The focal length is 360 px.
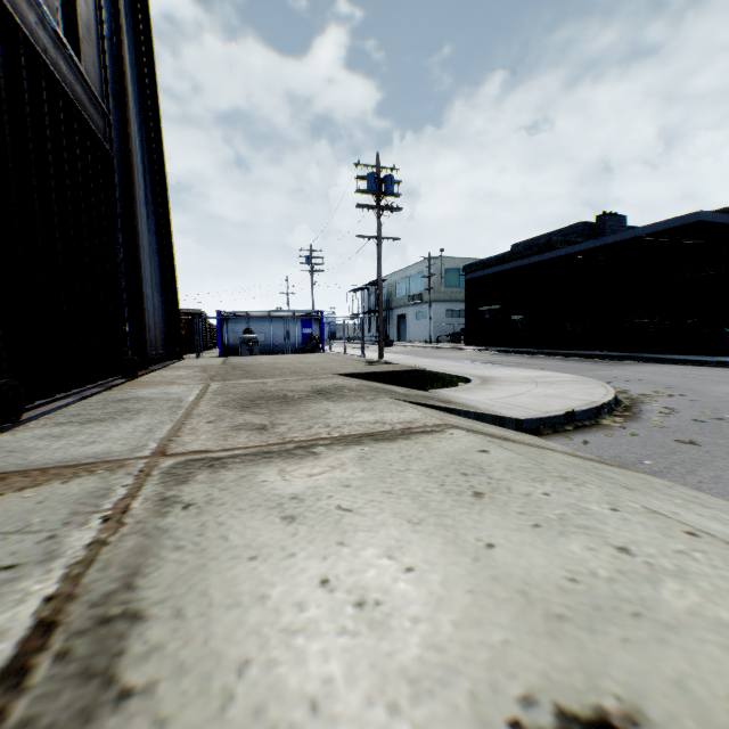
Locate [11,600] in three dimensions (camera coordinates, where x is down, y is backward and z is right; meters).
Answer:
(0.74, -1.14, -1.10)

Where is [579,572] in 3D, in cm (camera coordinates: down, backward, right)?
(69, -121, 71)

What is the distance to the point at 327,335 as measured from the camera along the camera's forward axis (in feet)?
244

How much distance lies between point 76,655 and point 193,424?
8.59 feet

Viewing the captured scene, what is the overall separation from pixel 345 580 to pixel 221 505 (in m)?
0.84

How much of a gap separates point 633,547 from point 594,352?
2174 cm

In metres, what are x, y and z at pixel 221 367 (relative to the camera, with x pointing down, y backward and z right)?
(0.08, -9.71, -3.81)

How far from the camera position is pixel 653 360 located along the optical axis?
51.1 feet

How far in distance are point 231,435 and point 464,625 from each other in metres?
2.40

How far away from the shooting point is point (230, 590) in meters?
1.16

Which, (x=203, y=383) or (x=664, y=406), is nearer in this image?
(x=203, y=383)

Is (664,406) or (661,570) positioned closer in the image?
(661,570)

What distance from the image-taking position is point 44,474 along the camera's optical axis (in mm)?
2209

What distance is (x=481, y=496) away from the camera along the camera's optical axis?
70.2 inches

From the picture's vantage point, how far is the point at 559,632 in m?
0.97

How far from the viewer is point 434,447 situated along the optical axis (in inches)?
101

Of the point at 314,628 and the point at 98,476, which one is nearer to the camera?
the point at 314,628

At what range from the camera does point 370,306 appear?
54688mm

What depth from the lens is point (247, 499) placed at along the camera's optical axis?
1.81 metres

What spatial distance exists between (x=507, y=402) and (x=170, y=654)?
21.2ft

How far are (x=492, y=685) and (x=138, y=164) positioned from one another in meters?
12.7

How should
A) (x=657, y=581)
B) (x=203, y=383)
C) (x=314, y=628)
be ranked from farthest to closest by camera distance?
(x=203, y=383), (x=657, y=581), (x=314, y=628)

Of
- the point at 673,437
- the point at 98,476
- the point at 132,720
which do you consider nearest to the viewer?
the point at 132,720
